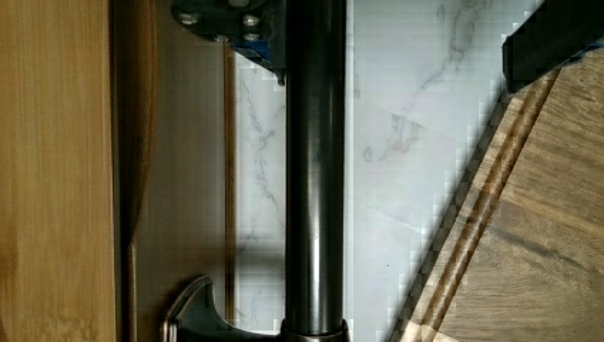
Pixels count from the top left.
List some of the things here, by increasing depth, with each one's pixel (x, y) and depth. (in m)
- light wooden board: [57, 278], 0.115 m
- wooden cutting board: [517, 254], 0.214 m

